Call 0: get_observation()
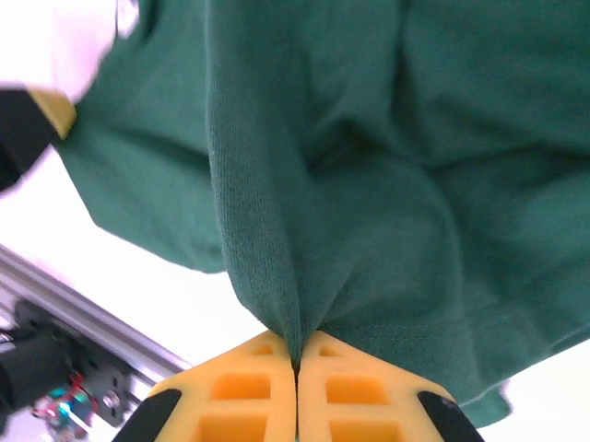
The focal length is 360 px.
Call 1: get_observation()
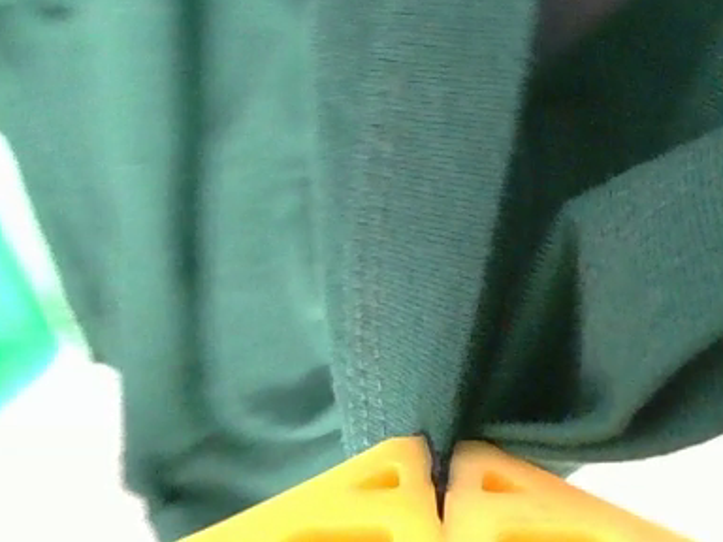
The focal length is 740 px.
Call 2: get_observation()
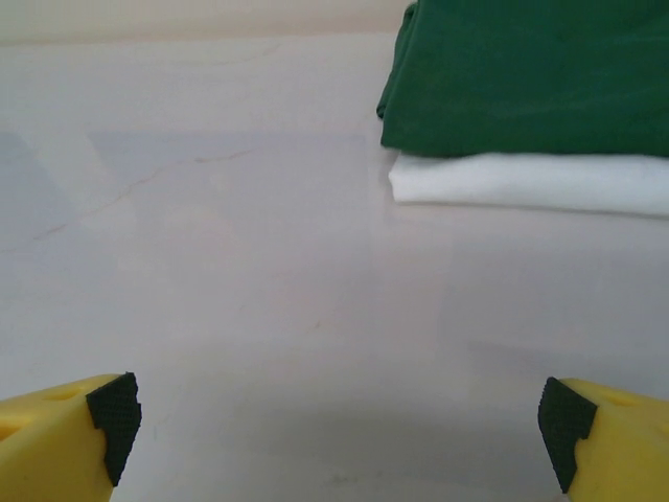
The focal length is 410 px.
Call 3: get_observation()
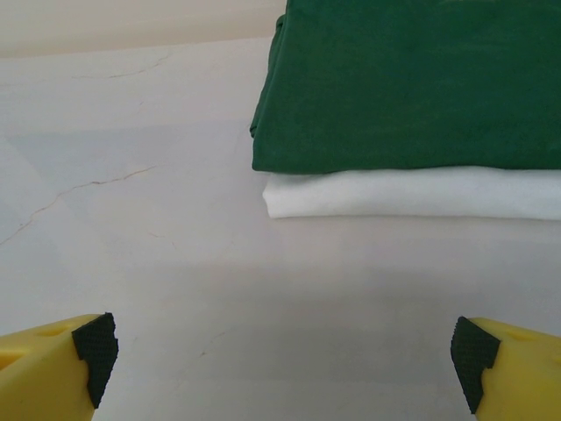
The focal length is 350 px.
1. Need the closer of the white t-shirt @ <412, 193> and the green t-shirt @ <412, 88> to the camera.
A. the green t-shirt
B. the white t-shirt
B
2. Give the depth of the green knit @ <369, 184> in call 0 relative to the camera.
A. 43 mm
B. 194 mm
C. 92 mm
B
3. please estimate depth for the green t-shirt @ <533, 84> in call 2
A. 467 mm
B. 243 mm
B
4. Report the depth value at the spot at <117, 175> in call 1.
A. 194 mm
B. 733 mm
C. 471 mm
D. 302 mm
D
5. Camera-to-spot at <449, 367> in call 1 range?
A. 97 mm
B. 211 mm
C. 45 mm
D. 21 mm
A
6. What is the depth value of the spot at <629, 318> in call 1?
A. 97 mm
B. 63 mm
A
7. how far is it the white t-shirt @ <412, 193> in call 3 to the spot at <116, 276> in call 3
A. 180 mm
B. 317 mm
A
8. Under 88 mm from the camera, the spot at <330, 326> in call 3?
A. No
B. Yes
A
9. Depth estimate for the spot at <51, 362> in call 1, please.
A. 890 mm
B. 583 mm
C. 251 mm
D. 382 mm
B
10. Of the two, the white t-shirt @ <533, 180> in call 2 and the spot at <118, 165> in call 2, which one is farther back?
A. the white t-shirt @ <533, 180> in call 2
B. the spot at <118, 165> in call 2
B
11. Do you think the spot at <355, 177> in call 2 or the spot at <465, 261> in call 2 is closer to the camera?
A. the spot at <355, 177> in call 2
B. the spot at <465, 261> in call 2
B
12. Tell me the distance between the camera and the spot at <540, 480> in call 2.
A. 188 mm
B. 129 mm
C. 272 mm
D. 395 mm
B
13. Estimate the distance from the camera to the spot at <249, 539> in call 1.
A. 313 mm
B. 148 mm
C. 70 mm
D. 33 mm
C
